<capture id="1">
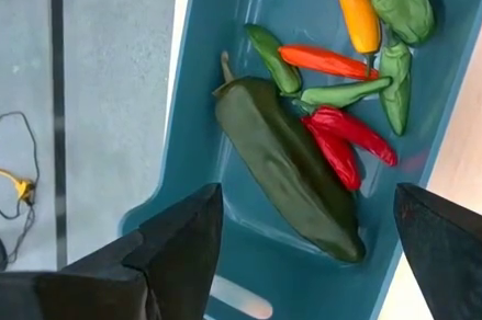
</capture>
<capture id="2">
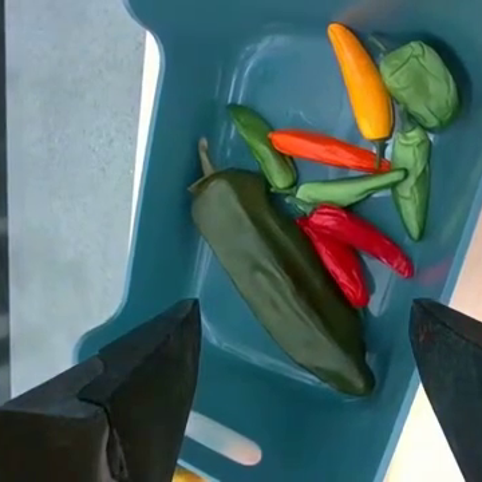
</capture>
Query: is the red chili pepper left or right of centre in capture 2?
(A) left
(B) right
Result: B
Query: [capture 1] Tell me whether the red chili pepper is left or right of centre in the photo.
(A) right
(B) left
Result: A
